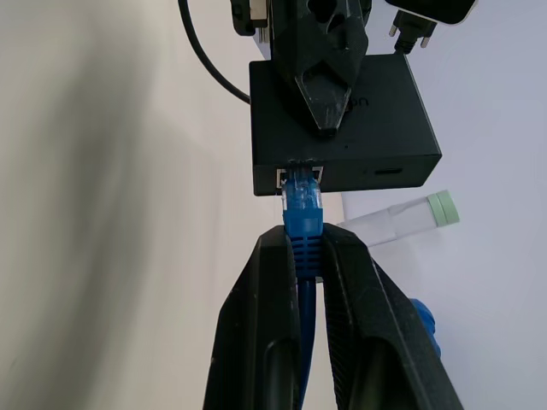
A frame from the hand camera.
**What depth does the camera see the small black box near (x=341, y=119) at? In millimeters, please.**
102

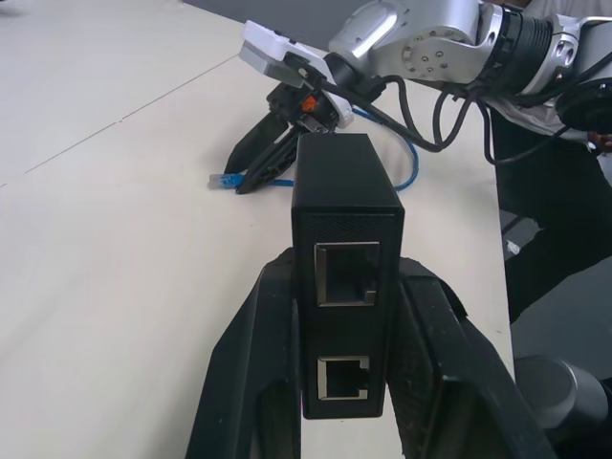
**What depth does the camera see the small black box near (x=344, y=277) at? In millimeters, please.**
72

